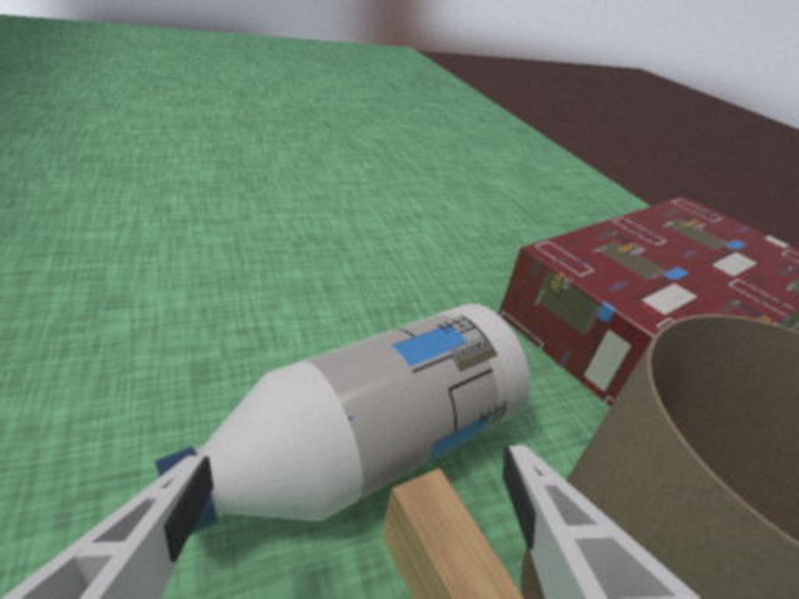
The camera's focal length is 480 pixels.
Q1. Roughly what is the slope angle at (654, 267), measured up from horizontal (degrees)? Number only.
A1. 0

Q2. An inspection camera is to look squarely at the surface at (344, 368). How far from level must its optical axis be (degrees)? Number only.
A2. 84

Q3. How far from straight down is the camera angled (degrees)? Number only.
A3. 53

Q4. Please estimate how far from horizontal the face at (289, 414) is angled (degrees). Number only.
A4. 32

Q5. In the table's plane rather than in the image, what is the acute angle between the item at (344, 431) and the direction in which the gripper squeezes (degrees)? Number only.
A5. 32

